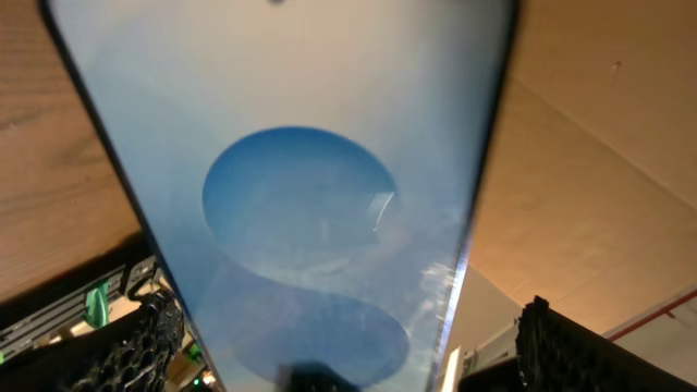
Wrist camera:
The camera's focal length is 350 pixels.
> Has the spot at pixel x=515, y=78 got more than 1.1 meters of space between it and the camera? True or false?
False
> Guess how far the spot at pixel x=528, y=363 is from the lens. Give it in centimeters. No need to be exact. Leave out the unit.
9
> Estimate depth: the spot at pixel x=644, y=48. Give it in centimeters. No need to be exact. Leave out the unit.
61
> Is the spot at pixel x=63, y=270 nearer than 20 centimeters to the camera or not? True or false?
False
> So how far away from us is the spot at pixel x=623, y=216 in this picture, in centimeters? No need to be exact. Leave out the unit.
71
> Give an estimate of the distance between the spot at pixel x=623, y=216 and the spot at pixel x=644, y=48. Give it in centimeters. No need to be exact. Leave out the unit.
32
